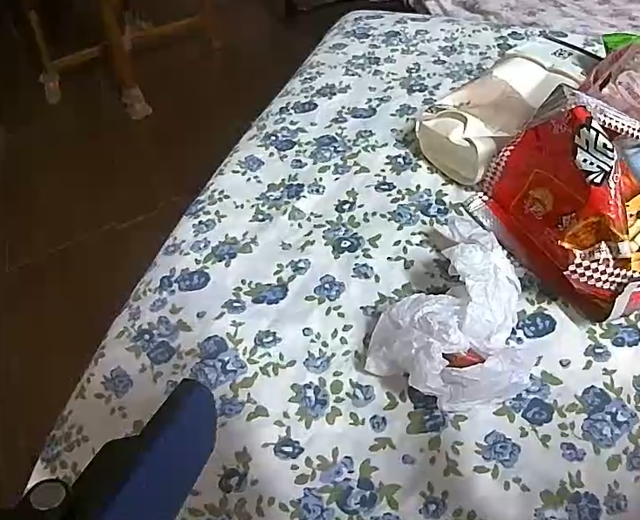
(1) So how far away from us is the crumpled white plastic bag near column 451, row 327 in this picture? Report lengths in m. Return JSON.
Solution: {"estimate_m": 0.179}
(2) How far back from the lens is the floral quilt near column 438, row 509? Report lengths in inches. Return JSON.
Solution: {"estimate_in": 6.9}
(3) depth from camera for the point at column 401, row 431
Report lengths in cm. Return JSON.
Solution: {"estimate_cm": 19.9}
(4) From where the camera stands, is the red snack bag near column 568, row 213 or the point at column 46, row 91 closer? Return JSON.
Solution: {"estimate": "red snack bag near column 568, row 213"}
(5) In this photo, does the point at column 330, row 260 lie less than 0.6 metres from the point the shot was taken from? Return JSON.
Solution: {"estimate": true}
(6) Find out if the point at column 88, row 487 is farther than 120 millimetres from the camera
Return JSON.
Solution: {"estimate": false}
